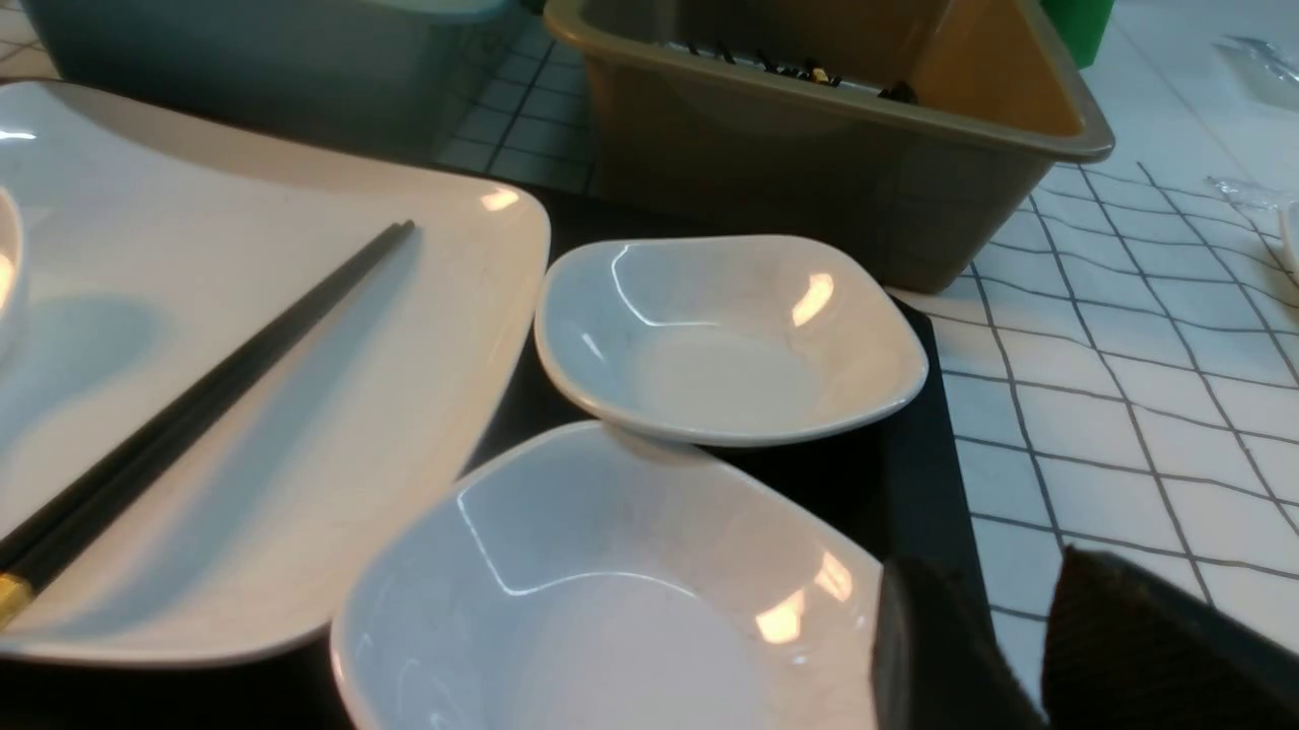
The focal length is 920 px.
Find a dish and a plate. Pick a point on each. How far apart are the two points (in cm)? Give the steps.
Dish: at (728, 341), depth ≈ 37.5 cm
Plate: at (196, 216), depth ≈ 37.8 cm
Gap across the image ≈ 22.3 cm
Depth gap = 37.8 - 37.5 = 0.3 cm
Distance = √(gap across the image² + depth gap²) = √(22.3² + 0.3²) = 22.3 cm
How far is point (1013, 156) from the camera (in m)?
0.370
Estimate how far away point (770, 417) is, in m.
0.344
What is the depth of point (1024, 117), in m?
0.446
